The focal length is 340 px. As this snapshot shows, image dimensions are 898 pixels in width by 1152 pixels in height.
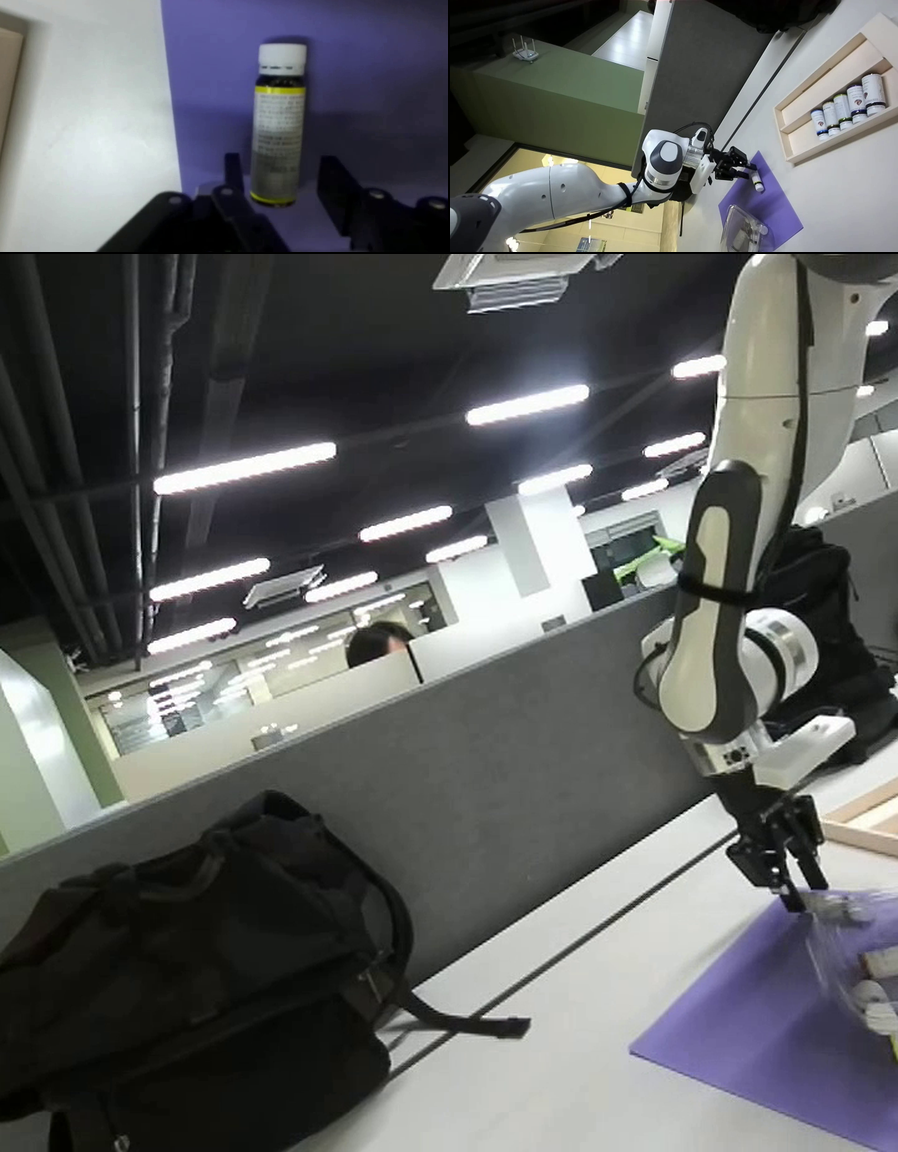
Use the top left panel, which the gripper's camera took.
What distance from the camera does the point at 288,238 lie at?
0.655 ft

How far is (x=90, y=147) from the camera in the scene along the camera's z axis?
188 millimetres

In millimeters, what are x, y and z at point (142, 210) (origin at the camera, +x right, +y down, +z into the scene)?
(-27, 28, 111)

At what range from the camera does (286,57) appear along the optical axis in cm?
16.2

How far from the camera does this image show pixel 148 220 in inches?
4.16

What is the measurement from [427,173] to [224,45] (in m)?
0.132

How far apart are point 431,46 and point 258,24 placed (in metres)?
0.089

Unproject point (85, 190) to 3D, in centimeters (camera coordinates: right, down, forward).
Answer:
(-7.9, 3.7, 19.4)

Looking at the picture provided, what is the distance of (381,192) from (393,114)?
0.072 m

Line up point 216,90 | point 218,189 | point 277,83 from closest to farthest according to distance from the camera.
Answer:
point 218,189 → point 277,83 → point 216,90

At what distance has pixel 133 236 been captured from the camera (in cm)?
9.8

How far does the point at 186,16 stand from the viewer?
17.4 cm

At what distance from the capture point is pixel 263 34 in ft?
0.579

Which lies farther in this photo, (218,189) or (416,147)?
(416,147)

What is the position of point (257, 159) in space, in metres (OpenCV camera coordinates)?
(0.016, 0.017, 0.168)

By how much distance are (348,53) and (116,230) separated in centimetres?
16.1

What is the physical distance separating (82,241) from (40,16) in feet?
0.415

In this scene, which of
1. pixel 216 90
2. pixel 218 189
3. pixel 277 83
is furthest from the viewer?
pixel 216 90

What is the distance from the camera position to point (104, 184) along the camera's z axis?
0.193 m

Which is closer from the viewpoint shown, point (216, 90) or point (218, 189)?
point (218, 189)

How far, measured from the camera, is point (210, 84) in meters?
0.182
